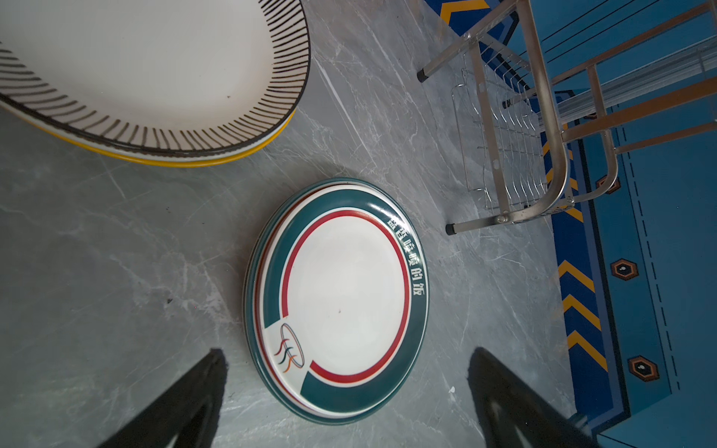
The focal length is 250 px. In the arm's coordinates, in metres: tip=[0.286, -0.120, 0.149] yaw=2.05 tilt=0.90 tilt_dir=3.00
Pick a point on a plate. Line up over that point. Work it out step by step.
Plate: pixel (337, 282)
Going straight down, the gripper lands at: (266, 325)
Offset right in the image ≈ 0.064 m
Offset up in the image ≈ 0.026 m
Image right, in the arm's axes = (cos(yaw), sin(yaw)) = (cos(2.05), sin(2.05)) = (-0.461, 0.887)
Image up, in the arm's axes = (-sin(yaw), cos(yaw)) = (-0.887, -0.461)
Move = offset right × image right + offset up × image up = 0.064 × (-0.461, 0.887) + 0.026 × (-0.887, -0.461) = (-0.053, 0.045) m
Goal = tip + move = (0.286, -0.120) + (-0.053, 0.045) = (0.233, -0.075) m
Distance to move = √((-0.053)² + 0.045²) = 0.070 m
Already lined up (within 0.02 m)? 0.070 ≥ 0.02, so no
